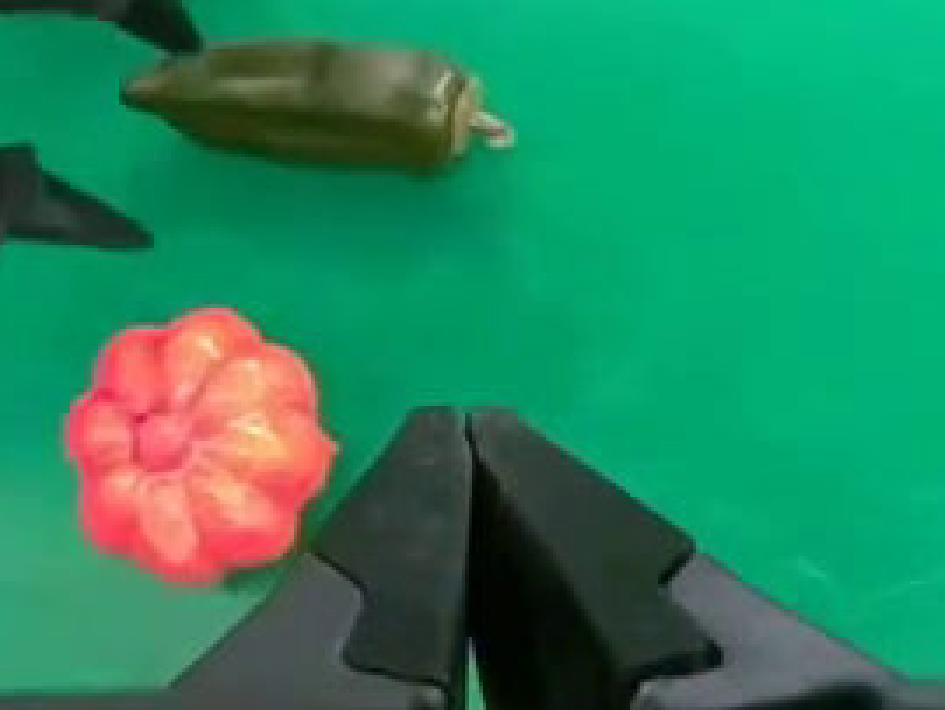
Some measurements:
Say the depth of the dark green pepper.
A) 550 millimeters
B) 386 millimeters
B
gripper aperture needed for the dark green pepper?
A) 9 millimeters
B) 4 millimeters
C) 20 millimeters
D) 41 millimeters
D
In the real world, how long is the dark green pepper?
A) 134 millimeters
B) 61 millimeters
A
